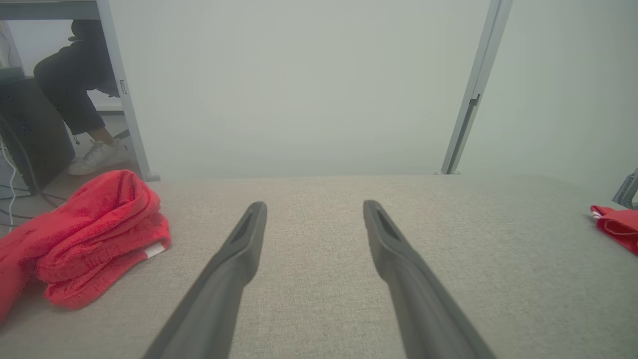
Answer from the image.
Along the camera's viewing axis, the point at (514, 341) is 20.1 cm out.
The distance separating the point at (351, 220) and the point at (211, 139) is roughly 55.6 cm.
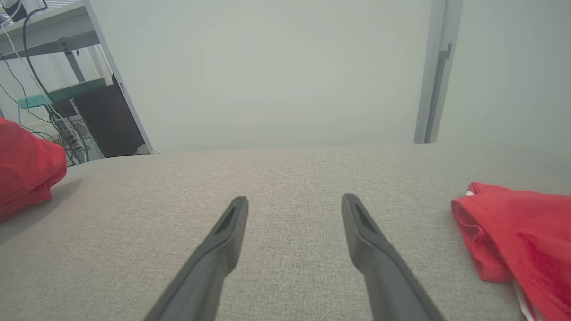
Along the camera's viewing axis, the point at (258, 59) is 70.7 cm out.
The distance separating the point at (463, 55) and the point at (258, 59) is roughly 54.2 cm.
